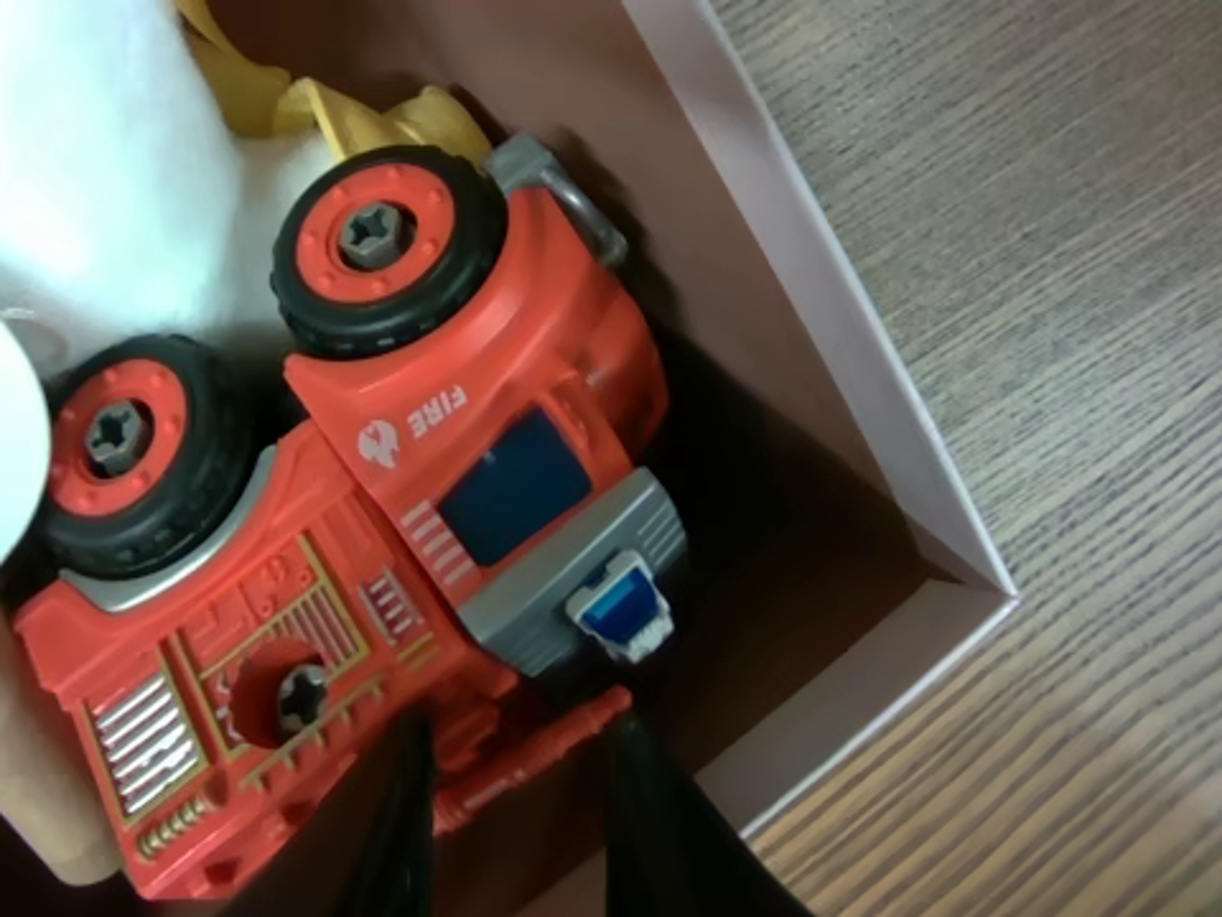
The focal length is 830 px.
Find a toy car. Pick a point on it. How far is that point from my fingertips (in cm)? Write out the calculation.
Where the fingertips would meet: pixel (514, 752), depth ≈ 9.5 cm
Toy car: pixel (355, 576), depth ≈ 9.9 cm
Forward = object depth - fingertip depth = 9.9 - 9.5 = 0.4 cm
Right of the fingertips ≈ -1.9 cm
Down from the fingertips ≈ -2.0 cm
Total distance = √(forward² + right² + down²) = √(0.4² + (-1.9)² + (-2.0)²) = 2.8 cm
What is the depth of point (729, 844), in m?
0.064
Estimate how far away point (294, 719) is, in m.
0.098
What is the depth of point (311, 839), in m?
0.064
